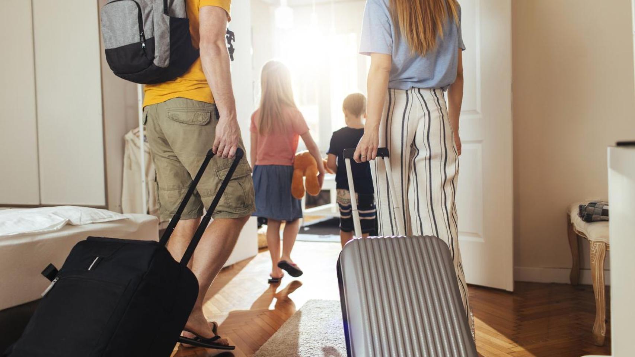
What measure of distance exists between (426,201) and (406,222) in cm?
10

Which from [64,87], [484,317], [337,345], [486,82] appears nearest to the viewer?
[337,345]

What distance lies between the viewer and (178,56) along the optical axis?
1556mm

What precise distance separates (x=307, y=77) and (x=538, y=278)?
4.40m

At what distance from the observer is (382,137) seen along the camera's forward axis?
1619 mm

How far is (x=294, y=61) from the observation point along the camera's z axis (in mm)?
6531

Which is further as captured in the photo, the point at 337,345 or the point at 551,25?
the point at 551,25

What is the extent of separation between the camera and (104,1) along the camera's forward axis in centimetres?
322

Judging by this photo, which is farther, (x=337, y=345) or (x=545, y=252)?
(x=545, y=252)

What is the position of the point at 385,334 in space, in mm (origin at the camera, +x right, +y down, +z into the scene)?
(157, 360, 1133)

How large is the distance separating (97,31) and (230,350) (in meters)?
2.32

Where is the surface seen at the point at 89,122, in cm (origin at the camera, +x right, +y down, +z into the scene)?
(-149, -37, 320)

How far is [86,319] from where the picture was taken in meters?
1.07

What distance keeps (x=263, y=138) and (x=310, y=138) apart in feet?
0.94

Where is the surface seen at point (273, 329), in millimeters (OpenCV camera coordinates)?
(-189, 642, 2082)

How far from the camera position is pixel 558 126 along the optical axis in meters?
2.76

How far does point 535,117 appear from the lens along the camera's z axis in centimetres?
281

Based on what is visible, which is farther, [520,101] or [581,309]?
[520,101]

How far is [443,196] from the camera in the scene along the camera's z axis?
1595mm

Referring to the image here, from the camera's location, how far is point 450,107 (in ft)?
6.08

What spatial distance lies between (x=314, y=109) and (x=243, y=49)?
3081mm

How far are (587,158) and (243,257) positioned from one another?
2.31 meters

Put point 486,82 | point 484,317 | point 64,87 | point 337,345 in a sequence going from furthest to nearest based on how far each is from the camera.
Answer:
1. point 64,87
2. point 486,82
3. point 484,317
4. point 337,345
